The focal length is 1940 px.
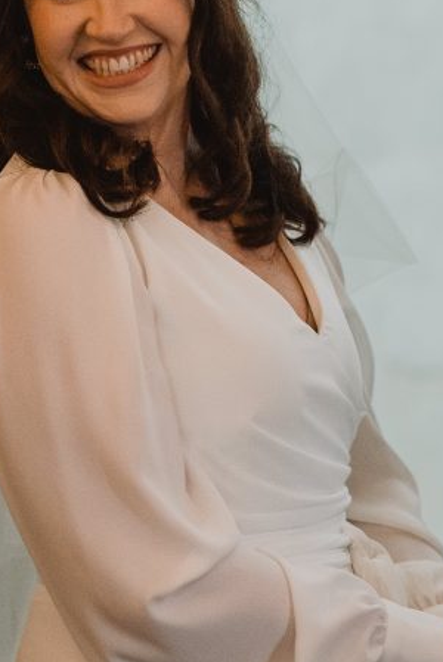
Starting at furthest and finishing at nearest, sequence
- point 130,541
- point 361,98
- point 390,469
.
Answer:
point 361,98
point 390,469
point 130,541

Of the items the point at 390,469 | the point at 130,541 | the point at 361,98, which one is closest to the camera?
the point at 130,541

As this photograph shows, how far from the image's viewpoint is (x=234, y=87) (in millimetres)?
2208

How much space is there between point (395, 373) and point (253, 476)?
3.58 metres

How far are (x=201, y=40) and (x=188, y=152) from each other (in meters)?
0.14

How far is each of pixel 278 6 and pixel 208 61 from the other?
3.36m

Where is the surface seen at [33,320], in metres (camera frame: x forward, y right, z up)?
(1.95, -0.19, 0.01)

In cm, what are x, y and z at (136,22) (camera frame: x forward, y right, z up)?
(206, -9, 33)

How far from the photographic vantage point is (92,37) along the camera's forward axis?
2.04 m

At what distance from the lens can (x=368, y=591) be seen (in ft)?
6.85

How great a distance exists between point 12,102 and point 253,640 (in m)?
0.63

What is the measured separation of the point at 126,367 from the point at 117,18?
15.0 inches

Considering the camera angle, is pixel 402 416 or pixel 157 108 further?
pixel 402 416

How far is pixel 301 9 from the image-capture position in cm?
550

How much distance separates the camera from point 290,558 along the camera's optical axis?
2.10m

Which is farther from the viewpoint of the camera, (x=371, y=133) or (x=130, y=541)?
(x=371, y=133)

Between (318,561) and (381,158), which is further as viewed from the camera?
(381,158)

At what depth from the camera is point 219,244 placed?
7.21 feet

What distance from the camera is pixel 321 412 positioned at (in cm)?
214

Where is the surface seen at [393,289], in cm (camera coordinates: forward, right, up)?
(555, 49, 12)

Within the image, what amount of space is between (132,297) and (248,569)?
0.30 m

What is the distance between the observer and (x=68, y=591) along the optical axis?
1990mm

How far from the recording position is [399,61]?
5572mm
